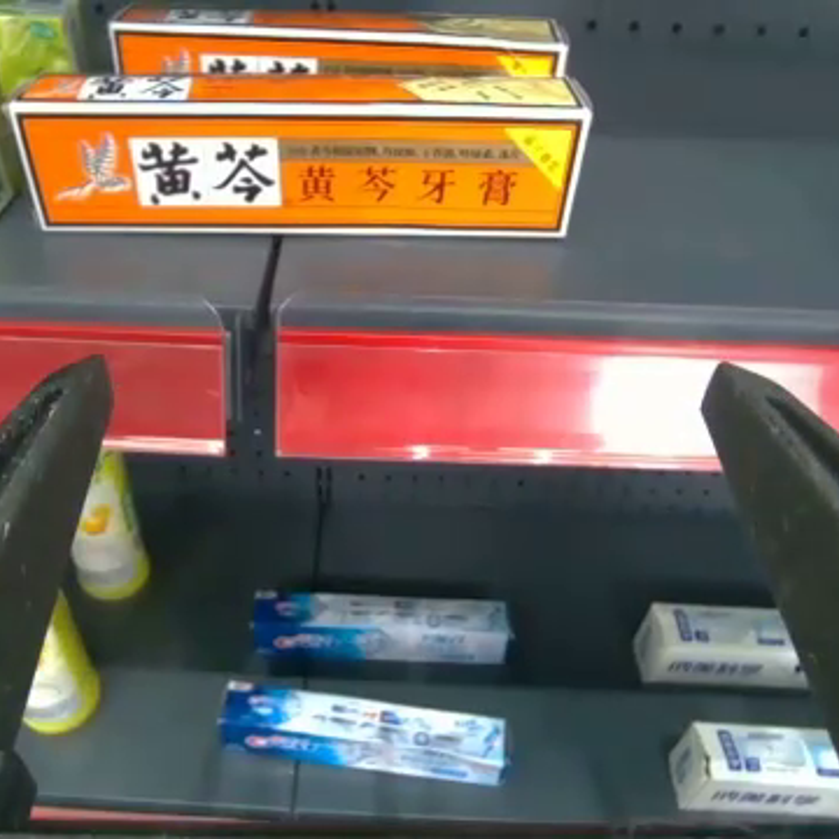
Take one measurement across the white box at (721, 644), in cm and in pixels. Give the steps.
Actual size ~ 6.0 cm
Opposite edges: (720, 683), (723, 608)
Size in the image = sqrt((723 - 720)**2 + (683 - 608)**2) = 75 px
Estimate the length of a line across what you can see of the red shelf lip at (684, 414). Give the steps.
Actual size ~ 4.2 cm
Opposite edges: (682, 468), (687, 342)
Size in the image = sqrt((687 - 682)**2 + (468 - 342)**2) = 126 px
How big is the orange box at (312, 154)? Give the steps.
Actual size ~ 18.9 cm
Opposite edges: (21, 151), (580, 157)
Size in the image = sqrt((580 - 21)**2 + (157 - 151)**2) = 559 px
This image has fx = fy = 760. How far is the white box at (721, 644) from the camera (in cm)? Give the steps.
Depth = focal length * actual size / size in the image = 760 * 6.0 / 75 = 60.8 cm
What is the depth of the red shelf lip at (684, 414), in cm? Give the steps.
Depth = focal length * actual size / size in the image = 760 * 4.2 / 126 = 25.3 cm
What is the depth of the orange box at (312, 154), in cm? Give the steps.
Depth = focal length * actual size / size in the image = 760 * 18.9 / 559 = 25.7 cm
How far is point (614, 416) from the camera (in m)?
0.245
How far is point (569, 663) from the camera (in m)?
0.630
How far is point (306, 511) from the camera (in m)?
0.732
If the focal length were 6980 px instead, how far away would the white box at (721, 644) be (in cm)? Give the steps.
Depth = focal length * actual size / size in the image = 6980 * 6.0 / 75 = 558.4 cm
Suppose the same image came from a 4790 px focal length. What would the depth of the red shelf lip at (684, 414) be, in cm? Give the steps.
Depth = focal length * actual size / size in the image = 4790 * 4.2 / 126 = 159.7 cm
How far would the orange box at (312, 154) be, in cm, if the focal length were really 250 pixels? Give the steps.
Depth = focal length * actual size / size in the image = 250 * 18.9 / 559 = 8.5 cm
